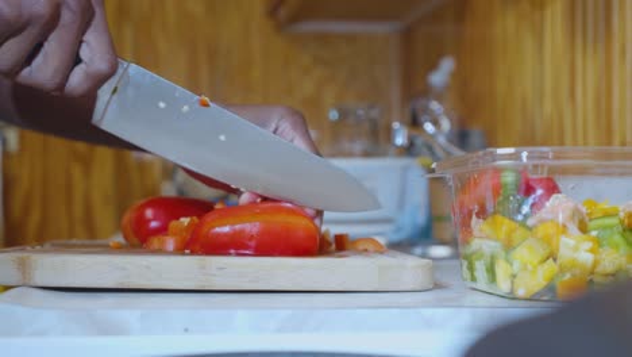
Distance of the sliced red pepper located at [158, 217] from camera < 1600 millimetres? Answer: yes
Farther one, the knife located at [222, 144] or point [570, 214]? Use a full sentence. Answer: Seen from the camera, of the knife located at [222, 144] and point [570, 214] the further one is the knife located at [222, 144].
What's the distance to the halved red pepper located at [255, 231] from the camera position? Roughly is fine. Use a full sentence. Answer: From the look of it, the halved red pepper located at [255, 231] is 932 millimetres from the camera.
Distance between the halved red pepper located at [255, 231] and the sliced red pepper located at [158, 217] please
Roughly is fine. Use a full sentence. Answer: The direct distance between the halved red pepper located at [255, 231] and the sliced red pepper located at [158, 217] works out to 183 millimetres.
